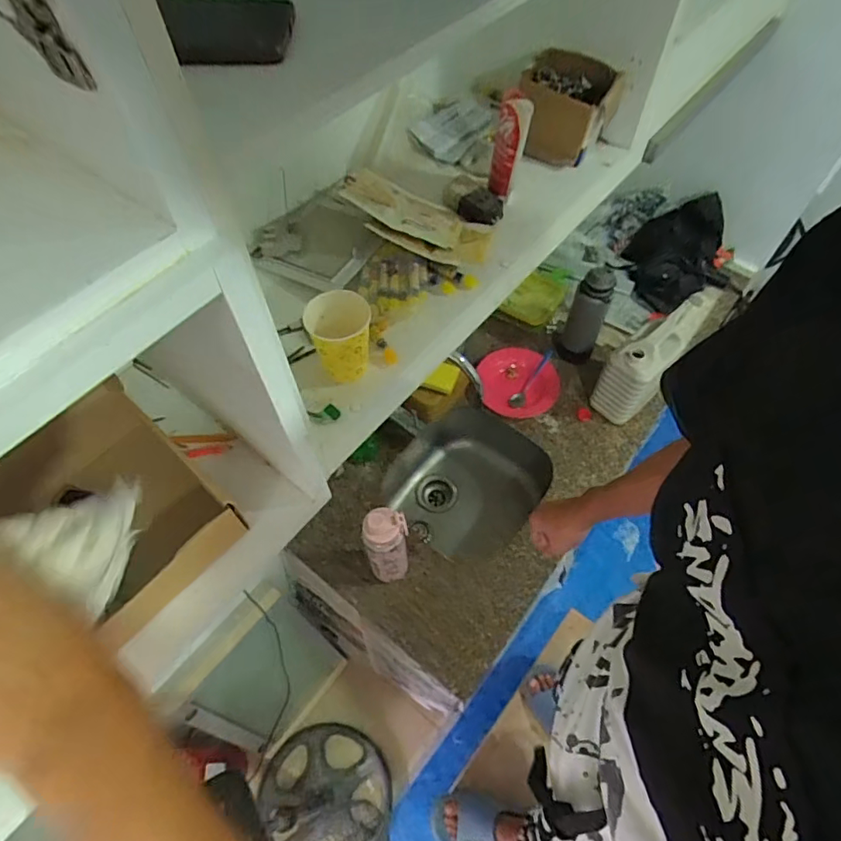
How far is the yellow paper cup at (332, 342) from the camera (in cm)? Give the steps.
Edge pixels: (339, 289), (339, 383)
Real span: about 10.5 cm
Span in pixels = 383 - 289 = 94 px
Focal length: about 530 px
Distance = focal length * real span / span in pixels = 530 * 10.5 / 94 = 59.2 cm
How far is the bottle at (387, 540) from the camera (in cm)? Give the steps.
Edge pixels: (384, 507), (385, 583)
Real span: about 15.2 cm
Span in pixels = sqrt((385 - 384)^2 + (583 - 507)^2) = 76 px
Distance = focal length * real span / span in pixels = 530 * 15.2 / 76 = 106.0 cm
